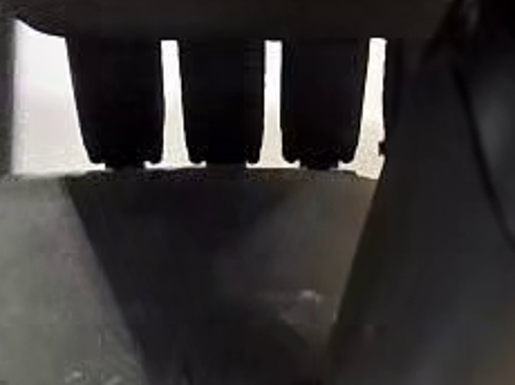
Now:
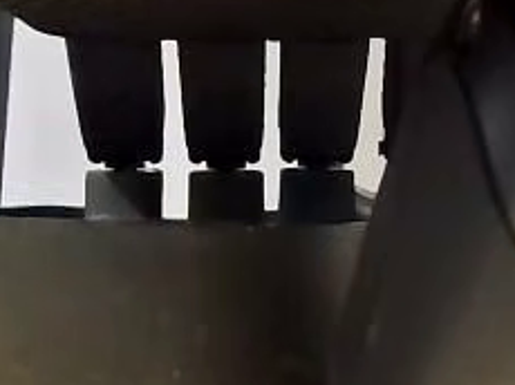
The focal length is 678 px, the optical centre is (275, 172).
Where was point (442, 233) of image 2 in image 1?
on the gripper
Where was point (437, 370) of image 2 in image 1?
on the gripper
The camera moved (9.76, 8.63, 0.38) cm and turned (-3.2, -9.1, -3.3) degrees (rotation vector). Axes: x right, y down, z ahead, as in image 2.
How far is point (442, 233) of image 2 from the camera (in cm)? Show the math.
Same point in image 1: it moves with the camera, so can't triangulate
Depth ≈ 6.3 cm
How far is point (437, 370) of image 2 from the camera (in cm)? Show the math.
Same point in image 1: it moves with the camera, so can't triangulate
Depth ≈ 6.6 cm
